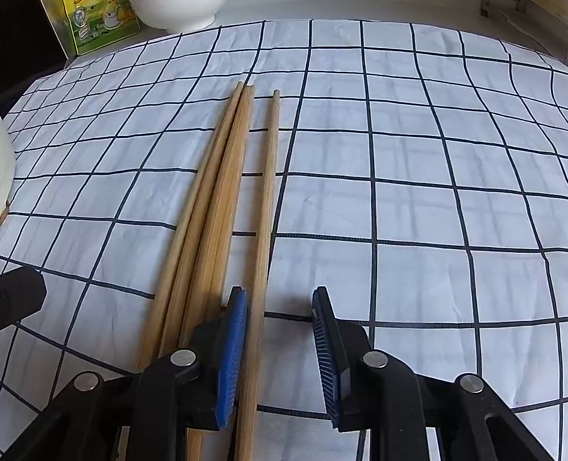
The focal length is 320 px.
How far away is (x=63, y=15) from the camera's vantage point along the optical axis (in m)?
0.333

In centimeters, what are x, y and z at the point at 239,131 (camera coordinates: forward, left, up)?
(19.0, 2.7, 6.2)

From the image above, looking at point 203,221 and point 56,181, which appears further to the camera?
point 56,181

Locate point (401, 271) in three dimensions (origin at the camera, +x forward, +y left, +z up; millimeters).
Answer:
(132, -52, -18)

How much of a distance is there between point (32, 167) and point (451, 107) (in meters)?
0.351

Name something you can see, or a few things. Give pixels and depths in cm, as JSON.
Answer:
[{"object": "cloth", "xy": [432, 184], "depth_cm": 15.8}, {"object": "chopsticks", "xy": [225, 204], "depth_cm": 16.0}]

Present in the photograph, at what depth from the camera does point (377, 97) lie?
0.675 feet

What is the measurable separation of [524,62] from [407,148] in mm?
182

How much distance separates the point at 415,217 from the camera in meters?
0.147

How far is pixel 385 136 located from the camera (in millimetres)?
181

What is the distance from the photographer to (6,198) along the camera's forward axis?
0.186m

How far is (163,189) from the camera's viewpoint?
0.569 ft

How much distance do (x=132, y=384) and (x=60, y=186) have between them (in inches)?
7.47

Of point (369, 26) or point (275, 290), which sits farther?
point (369, 26)

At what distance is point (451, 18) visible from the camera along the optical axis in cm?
31.5

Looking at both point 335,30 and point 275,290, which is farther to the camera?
point 335,30

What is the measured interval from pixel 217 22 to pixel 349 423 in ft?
1.450

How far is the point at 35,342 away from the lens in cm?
12.5
